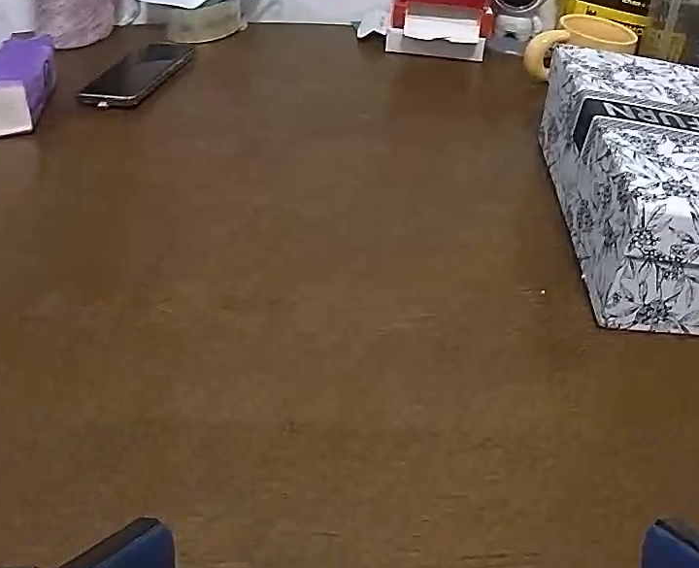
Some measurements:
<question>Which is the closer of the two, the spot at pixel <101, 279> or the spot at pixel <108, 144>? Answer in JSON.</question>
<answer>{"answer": "spot at pixel <101, 279>"}</answer>
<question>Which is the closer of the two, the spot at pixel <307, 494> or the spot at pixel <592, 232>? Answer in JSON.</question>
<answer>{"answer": "spot at pixel <307, 494>"}</answer>
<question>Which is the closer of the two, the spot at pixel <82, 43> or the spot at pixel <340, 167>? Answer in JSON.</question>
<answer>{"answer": "spot at pixel <340, 167>"}</answer>
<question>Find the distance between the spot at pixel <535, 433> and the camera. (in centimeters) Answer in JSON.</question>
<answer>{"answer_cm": 41.0}</answer>
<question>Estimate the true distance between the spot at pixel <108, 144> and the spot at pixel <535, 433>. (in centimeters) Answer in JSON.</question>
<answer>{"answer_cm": 47.0}</answer>
